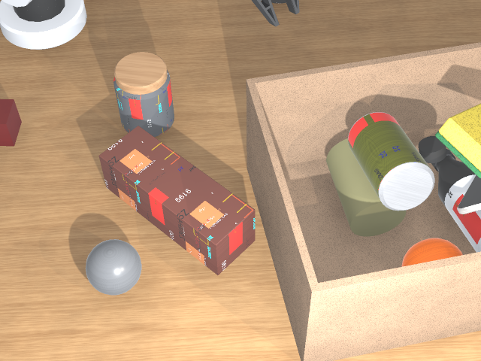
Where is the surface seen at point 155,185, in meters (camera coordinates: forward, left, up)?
(0.959, 0.106, -0.006)

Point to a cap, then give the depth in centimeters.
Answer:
[432, 150], 100.3 centimeters

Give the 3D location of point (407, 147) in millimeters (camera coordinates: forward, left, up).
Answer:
(876, -190, 38)

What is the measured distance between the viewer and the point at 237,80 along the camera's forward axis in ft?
3.839

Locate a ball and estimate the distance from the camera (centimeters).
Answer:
(113,267), 89.5 centimeters

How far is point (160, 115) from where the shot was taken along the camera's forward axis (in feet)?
3.501

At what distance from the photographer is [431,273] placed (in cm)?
77.0

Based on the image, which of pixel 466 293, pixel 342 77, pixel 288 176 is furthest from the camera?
pixel 288 176

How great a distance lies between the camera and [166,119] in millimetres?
1084

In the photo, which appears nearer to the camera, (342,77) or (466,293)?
(466,293)

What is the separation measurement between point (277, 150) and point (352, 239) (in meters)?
0.157

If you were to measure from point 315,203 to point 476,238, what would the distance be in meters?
0.218

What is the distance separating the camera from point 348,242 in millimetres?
983

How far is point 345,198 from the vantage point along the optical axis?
38.06 inches

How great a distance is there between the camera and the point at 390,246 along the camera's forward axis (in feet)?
3.210

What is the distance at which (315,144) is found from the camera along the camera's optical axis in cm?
104.0

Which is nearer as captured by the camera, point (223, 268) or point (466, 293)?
point (466, 293)

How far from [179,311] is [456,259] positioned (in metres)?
0.339

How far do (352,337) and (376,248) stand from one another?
162 mm
